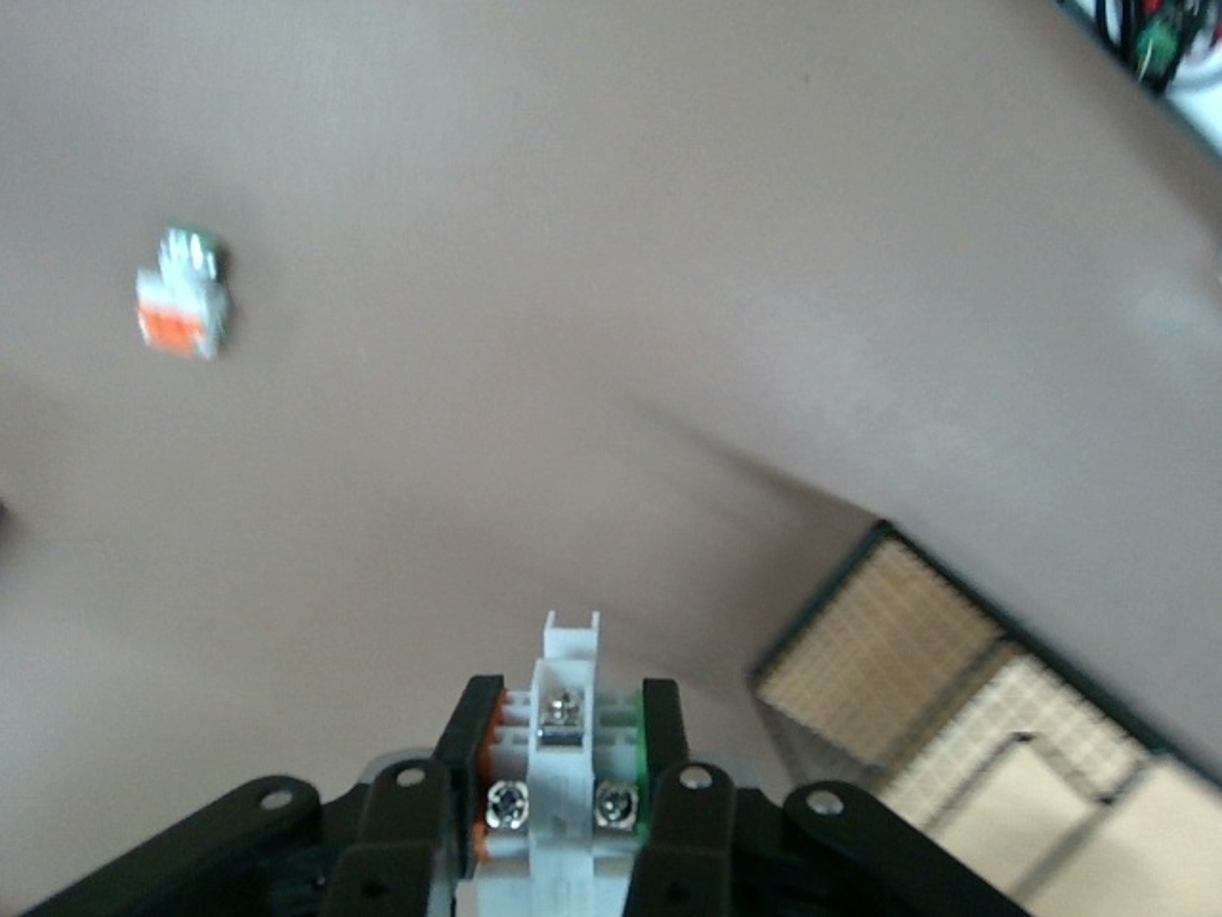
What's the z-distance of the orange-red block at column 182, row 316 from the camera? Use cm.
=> 41.2 centimeters
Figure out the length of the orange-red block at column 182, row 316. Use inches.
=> 2.8 inches
